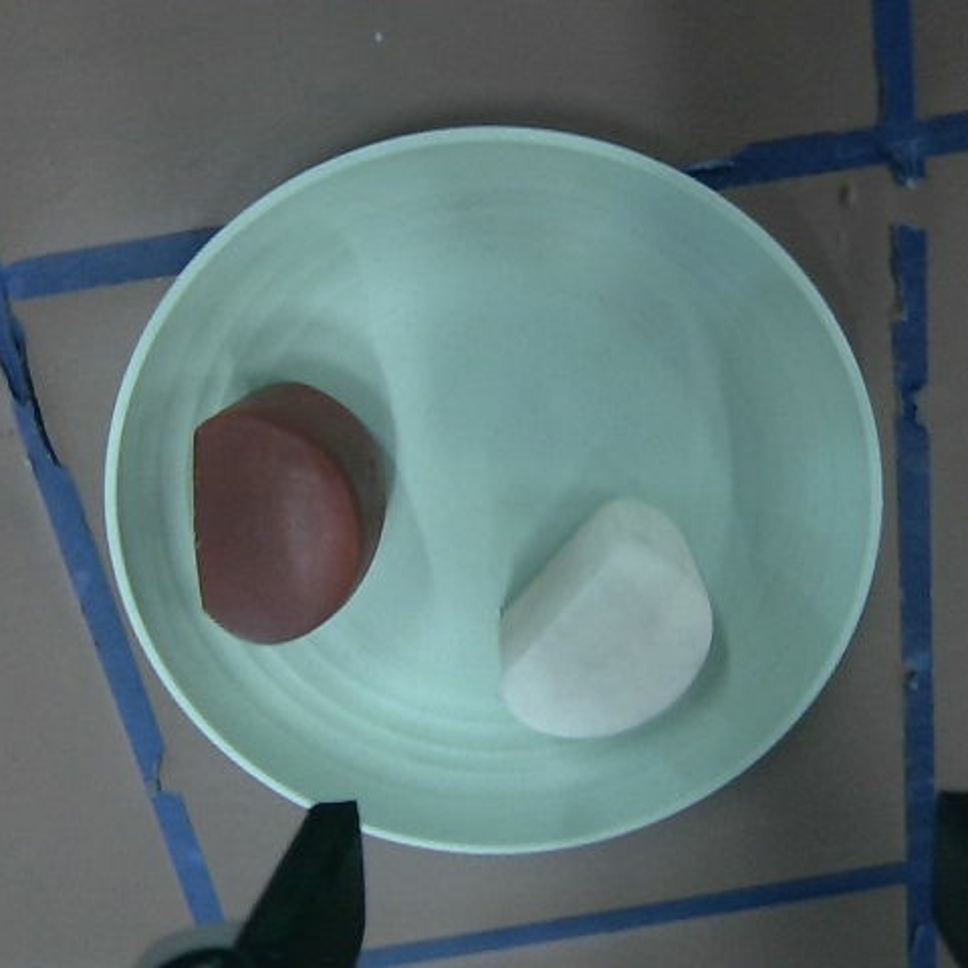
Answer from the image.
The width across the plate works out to 19.3 centimeters.
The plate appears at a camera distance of 24.6 centimeters.
